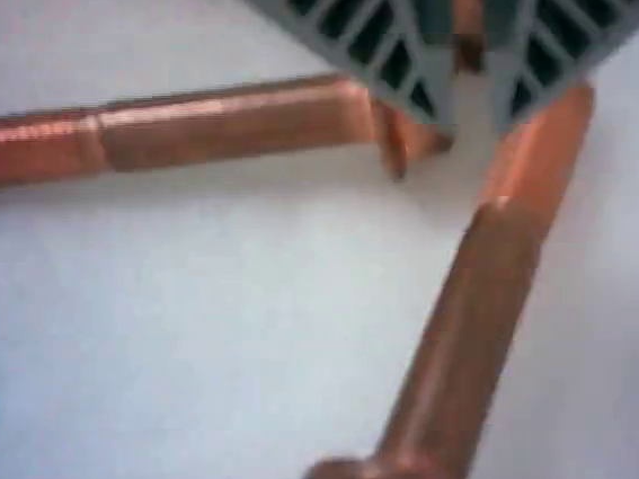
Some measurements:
Operator: How far would I have to move to get from the surface at [45, 196] to the surface at [5, 259] in a straight line? Reply in plain English.
Robot: The segment joining the surface at [45, 196] and the surface at [5, 259] has a length of 30 mm.
Operator: I need the actual distance from the surface at [108, 218] to the surface at [254, 176], not the on-screen one. Reply in plain English.
Robot: The distance of the surface at [108, 218] from the surface at [254, 176] is about 48 mm.
Operator: Using depth, how far is the surface at [271, 169] from the surface at [108, 211]? Reply in plain English.
Robot: A string stretched from the surface at [271, 169] to the surface at [108, 211] would measure 52 mm.
Operator: What's the camera's distance to the surface at [19, 258]? Reply in plain English.
Robot: The surface at [19, 258] lies at roughly 166 mm from the camera.
Operator: Range to the surface at [5, 259]? Reply in plain English.
Robot: The camera sees the surface at [5, 259] at a depth of 166 mm.
Operator: distance from camera to the surface at [108, 218]? Reply in plain English.
Robot: The surface at [108, 218] lies at roughly 159 mm from the camera.
Operator: depth from camera for the surface at [108, 211]
Reply in plain English.
Robot: The range from the camera to the surface at [108, 211] is 158 mm.
Operator: How far into the scene is the surface at [271, 169], counting from the camera? Reply in plain English.
Robot: The surface at [271, 169] has a depth from the camera of 154 mm.
